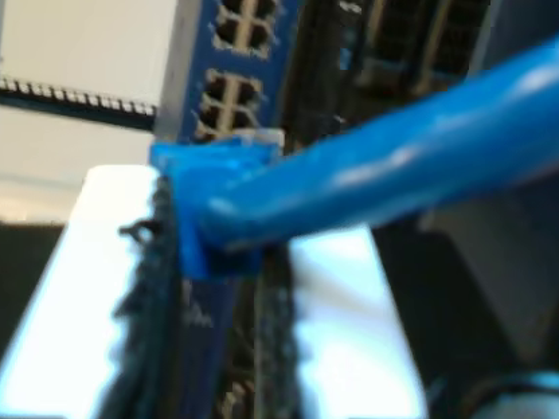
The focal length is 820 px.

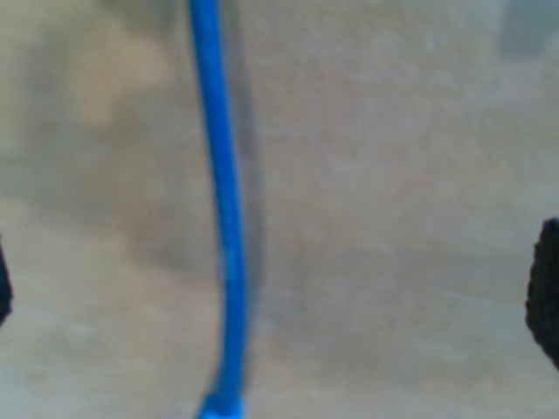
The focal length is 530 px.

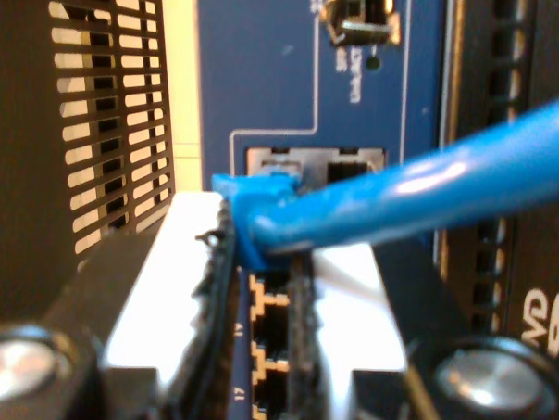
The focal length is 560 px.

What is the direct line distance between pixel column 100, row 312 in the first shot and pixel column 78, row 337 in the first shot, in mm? They're about 4 mm apart.
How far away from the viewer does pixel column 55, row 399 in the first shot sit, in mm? 65 mm, roughly.
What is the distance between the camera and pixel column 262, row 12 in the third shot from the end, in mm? 376 mm, roughly.
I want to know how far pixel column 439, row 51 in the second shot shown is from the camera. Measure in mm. Looks like 182 mm.
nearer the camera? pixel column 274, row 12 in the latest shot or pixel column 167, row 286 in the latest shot Pixel column 167, row 286 in the latest shot is nearer the lens.
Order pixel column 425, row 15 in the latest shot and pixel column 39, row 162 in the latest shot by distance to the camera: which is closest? Pixel column 425, row 15 in the latest shot.
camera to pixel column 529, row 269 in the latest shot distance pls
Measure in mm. Somewhere near 94 mm.
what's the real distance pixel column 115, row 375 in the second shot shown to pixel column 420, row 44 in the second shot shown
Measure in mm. They're about 199 mm apart.
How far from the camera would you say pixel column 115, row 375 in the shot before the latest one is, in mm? Its depth is about 255 mm.
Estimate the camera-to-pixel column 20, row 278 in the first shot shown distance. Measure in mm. It's roughly 80 mm from the lens.
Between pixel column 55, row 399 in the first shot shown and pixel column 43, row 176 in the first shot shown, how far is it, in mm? Looks like 2906 mm.
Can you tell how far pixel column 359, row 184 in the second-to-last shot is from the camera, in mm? It's roughly 206 mm from the lens.
